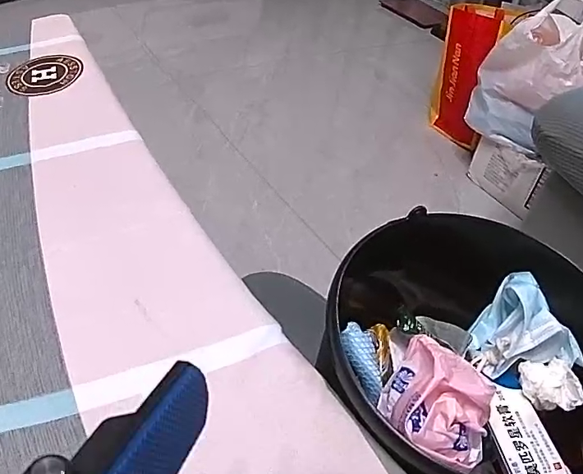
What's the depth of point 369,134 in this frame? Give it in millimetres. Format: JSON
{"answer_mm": 1208}

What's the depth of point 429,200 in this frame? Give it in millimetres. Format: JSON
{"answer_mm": 1053}

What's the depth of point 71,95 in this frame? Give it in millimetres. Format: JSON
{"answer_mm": 420}

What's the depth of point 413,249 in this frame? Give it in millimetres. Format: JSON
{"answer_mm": 365}

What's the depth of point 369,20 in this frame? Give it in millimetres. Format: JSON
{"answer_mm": 1792}

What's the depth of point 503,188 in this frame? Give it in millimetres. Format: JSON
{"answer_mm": 1053}

